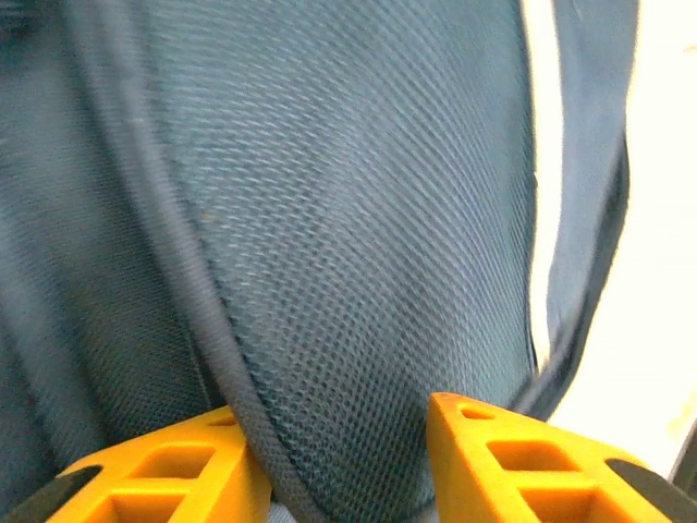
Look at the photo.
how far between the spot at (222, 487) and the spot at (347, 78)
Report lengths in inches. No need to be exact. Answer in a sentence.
distance from the spot at (222, 487) to the spot at (347, 78) is roughly 3 inches
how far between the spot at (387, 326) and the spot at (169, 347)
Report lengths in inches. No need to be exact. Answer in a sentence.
distance from the spot at (387, 326) to the spot at (169, 347) is roughly 2 inches
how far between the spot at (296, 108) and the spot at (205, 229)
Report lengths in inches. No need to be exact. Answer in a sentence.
distance from the spot at (296, 108) to the spot at (205, 229) is roughly 1 inch
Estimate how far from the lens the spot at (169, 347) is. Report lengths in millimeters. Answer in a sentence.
The spot at (169, 347) sits 93 millimeters from the camera.
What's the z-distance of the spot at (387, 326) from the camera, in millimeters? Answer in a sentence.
The spot at (387, 326) lies at roughly 93 millimeters from the camera.
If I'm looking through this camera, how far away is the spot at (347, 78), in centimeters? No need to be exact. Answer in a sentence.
In this image, the depth of the spot at (347, 78) is roughly 9 centimeters.
